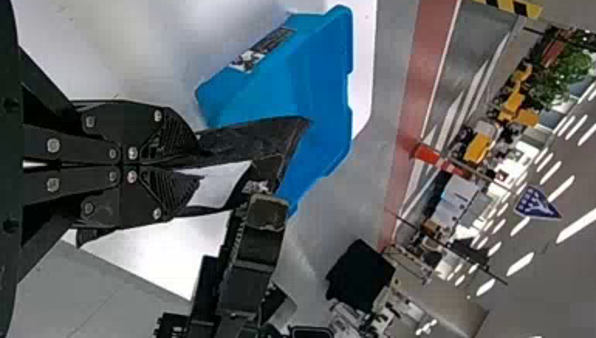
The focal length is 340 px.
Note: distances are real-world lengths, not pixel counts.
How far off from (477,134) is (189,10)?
8729mm

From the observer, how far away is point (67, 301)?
1.419 meters

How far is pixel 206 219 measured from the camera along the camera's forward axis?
1.753 ft

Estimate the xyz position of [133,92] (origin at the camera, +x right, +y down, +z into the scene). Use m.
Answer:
(-0.165, -0.078, 0.339)

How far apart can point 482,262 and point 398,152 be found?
4368mm

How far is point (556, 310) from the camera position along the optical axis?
411.7cm

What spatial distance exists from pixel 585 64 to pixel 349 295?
7.592 meters

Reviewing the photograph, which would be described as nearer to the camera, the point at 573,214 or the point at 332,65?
the point at 332,65

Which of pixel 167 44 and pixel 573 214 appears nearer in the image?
pixel 167 44

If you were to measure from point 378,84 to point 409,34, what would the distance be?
46.9 centimetres

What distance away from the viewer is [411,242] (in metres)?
8.099

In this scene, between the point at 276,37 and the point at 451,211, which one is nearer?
the point at 276,37

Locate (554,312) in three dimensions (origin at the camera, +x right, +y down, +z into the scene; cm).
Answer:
(322.5, 180.0, 412.3)

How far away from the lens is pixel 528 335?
171.91 inches

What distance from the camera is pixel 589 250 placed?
168.16 inches

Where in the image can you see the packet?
[228, 185]

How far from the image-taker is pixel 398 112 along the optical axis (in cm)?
353.5

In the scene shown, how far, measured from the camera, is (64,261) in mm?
1317
